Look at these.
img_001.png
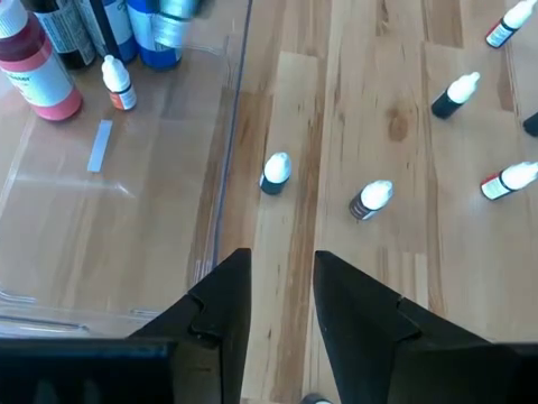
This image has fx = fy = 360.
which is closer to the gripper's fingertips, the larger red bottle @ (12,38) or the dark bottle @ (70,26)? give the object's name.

the larger red bottle

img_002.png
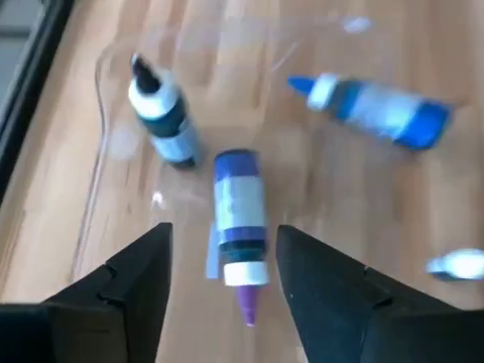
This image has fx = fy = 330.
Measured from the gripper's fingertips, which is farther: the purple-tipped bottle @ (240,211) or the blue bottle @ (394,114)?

the blue bottle

